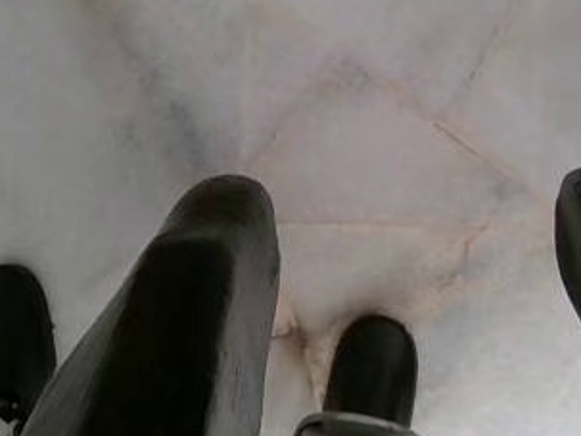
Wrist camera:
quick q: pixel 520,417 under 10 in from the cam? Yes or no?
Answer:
no
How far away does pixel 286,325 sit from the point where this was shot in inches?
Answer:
26.0 in
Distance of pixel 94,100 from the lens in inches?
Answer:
27.2 in
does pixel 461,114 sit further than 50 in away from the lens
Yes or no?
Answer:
no
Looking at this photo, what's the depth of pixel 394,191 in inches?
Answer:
25.7 in
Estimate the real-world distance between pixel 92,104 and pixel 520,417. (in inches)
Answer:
17.7 in
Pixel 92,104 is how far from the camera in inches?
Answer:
27.2 in
